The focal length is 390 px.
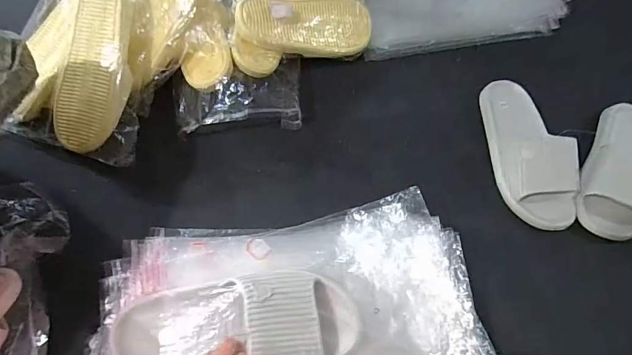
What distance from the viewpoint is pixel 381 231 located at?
514 mm

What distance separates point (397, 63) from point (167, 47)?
1.362ft

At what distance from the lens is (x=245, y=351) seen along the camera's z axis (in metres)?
0.39

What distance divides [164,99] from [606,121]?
745 millimetres

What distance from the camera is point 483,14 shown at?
78.9 cm

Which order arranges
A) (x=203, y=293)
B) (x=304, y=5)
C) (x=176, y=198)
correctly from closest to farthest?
(x=203, y=293), (x=176, y=198), (x=304, y=5)

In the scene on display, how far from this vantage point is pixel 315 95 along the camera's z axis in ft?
2.15

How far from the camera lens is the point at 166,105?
595 millimetres

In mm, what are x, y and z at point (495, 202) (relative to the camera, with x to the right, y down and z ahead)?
(284, 39, 613)

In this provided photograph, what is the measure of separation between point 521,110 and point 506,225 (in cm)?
19.2

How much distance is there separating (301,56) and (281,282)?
0.40 metres

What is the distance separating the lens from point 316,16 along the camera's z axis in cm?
65.5

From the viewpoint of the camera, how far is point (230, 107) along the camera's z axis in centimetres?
58.4

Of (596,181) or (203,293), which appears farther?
(596,181)

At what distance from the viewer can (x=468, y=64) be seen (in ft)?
2.40

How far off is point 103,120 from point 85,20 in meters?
0.14

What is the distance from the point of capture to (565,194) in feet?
1.98

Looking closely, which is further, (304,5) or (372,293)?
(304,5)

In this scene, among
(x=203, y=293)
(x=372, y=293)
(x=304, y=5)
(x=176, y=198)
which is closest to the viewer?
(x=203, y=293)

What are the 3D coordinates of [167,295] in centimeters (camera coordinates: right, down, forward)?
(-17.2, 13.6, 44.1)

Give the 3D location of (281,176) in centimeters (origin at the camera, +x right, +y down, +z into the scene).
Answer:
(-5.4, -0.1, 59.6)

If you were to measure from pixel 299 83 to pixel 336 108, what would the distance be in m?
0.07

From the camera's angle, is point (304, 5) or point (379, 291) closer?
point (379, 291)
